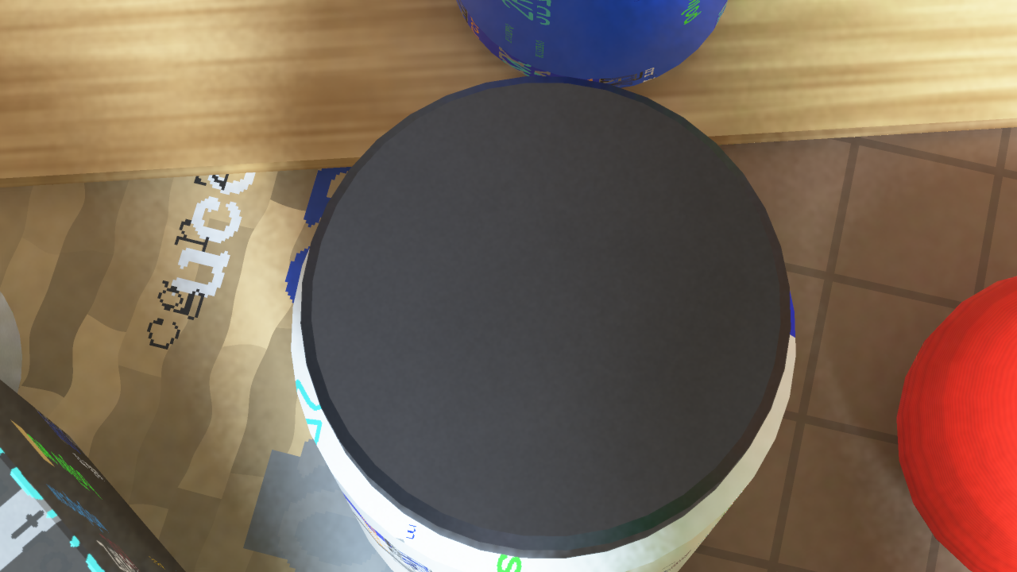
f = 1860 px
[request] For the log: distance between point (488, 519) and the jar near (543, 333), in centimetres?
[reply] About 3.2 cm
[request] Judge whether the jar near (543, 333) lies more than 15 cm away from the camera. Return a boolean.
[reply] True
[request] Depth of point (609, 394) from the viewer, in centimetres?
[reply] About 30.3 cm
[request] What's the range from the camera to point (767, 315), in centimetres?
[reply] About 30.6 cm
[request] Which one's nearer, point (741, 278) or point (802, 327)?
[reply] Point (741, 278)
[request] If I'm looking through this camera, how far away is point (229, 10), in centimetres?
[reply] About 44.1 cm
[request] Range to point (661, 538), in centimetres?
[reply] About 31.4 cm
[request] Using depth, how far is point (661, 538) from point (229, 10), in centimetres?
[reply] About 19.0 cm
